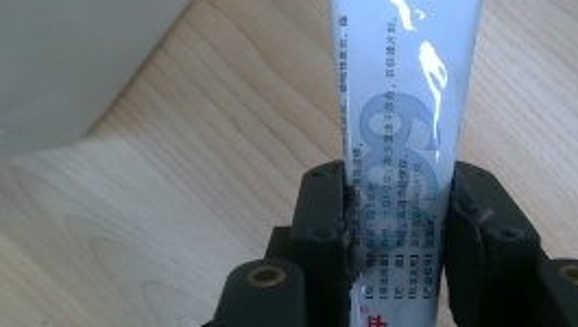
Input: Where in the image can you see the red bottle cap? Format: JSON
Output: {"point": null}
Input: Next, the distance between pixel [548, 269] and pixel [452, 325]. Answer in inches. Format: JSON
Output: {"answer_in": 5.5}
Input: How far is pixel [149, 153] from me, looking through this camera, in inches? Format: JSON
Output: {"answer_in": 8.3}
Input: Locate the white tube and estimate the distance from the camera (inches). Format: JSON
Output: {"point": [402, 55], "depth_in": 3.2}
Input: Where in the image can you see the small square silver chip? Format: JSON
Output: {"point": null}
